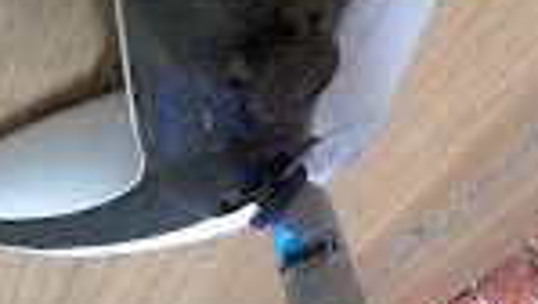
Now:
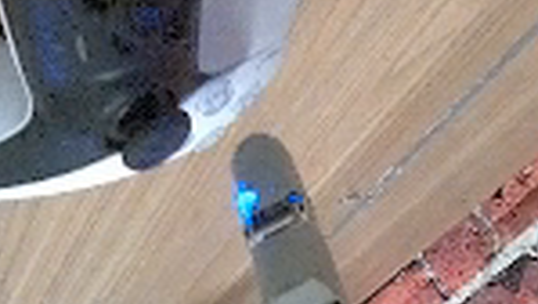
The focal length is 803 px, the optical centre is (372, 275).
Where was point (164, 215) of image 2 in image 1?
[236, 255]
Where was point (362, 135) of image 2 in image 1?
[434, 173]
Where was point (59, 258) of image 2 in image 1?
[137, 293]
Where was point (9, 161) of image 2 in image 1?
[117, 218]
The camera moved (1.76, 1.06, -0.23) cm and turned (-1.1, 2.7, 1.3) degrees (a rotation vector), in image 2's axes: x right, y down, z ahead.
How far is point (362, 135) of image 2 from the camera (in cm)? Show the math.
In image 1: (434, 173)
Lens distortion: small, but non-square pixels can throw off triangulation
Depth ≈ 44.5 cm
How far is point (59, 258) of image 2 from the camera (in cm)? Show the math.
In image 1: (137, 293)
Lens distortion: small
With the camera's turn undone = (137, 293) rotated by (1.1, -2.7, -1.3) degrees = (96, 284)
Parallax in x = 96 - 59 = 37 px
Pixels from centre = 96 - 372 = -276 px
Depth = (focal length × move right - pixels from centre × move ahead) / parallax = (803 × 1.76 - (-276) × (-0.23)) / 37 = (1413.28 - 63.48) / 37 = 1349.8 / 37 = 36.5 cm
